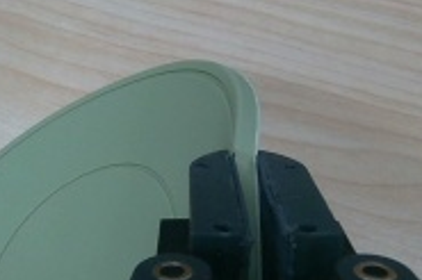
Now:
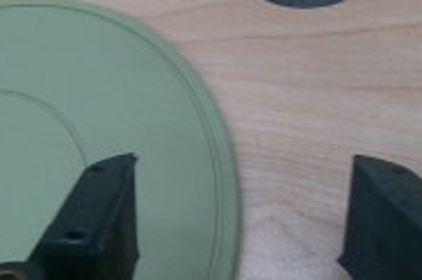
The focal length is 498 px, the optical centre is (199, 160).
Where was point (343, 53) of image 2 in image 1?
out of view
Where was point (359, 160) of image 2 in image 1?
out of view
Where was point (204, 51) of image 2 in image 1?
[415, 233]
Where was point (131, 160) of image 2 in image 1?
on the gripper
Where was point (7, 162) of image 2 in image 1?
out of view
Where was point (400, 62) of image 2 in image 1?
out of view
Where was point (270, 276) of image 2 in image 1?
out of view
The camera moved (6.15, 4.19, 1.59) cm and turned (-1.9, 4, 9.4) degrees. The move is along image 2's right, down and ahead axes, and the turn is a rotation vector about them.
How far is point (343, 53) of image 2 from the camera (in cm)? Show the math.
In image 1: out of view, so can't triangulate
Estimated depth ≈ 14.5 cm
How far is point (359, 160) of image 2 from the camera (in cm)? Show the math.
In image 1: out of view, so can't triangulate
Estimated depth ≈ 9.4 cm
